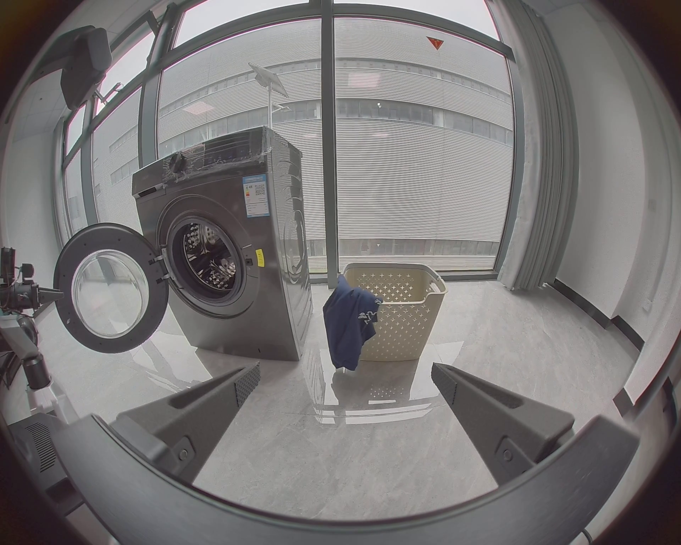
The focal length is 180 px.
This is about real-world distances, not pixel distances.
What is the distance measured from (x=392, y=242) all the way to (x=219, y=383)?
4.372ft

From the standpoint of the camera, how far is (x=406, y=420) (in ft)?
1.587

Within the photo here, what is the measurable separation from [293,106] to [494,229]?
175.5 centimetres

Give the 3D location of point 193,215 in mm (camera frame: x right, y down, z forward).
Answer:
(-461, -174, 461)

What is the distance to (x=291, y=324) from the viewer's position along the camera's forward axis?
0.626m

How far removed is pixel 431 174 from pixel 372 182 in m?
0.417

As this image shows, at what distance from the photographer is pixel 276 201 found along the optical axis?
0.475 m

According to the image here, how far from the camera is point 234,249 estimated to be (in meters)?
0.508

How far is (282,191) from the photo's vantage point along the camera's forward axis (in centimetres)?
51.1

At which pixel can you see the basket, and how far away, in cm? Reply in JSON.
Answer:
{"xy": [405, 311], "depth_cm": 59.7}

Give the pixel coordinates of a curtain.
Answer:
[538, 163]

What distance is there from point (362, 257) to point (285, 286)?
0.863 meters

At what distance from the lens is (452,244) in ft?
4.295

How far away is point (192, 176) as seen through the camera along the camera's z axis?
0.398m

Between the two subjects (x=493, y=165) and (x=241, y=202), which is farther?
(x=493, y=165)

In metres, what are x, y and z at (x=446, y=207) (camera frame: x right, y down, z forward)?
(0.764, -0.465, 1.188)

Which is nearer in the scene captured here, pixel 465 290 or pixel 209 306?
pixel 209 306

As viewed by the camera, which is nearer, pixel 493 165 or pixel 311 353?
pixel 311 353

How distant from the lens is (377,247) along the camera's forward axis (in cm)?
131.7
